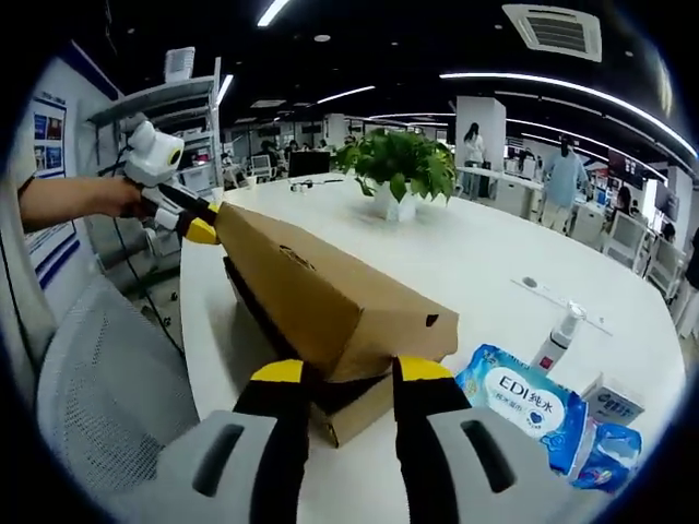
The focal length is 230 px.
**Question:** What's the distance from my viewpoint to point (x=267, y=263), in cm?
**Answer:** ~13.8cm.

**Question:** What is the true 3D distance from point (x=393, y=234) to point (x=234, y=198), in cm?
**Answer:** ~96.3cm.

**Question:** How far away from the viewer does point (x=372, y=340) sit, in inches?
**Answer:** ~3.8in.

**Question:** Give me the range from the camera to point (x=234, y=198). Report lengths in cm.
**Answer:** ~113.5cm.

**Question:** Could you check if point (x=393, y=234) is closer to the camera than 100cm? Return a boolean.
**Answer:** True

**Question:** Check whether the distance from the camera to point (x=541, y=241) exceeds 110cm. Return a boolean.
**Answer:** False

